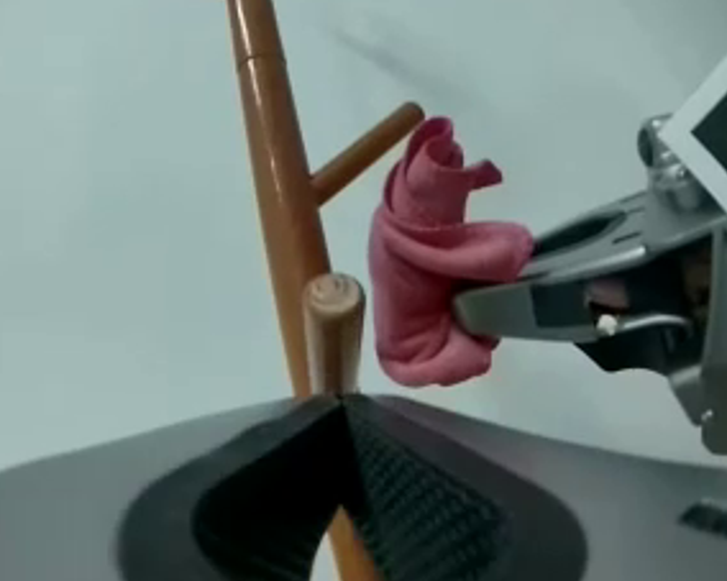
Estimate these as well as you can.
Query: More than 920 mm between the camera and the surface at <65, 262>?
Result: no
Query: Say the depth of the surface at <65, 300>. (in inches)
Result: 17 in
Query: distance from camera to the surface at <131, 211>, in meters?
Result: 0.44 m
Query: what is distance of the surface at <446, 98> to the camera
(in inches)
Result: 18 in
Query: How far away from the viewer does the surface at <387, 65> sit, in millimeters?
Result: 451 mm
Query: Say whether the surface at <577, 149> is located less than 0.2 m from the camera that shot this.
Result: no
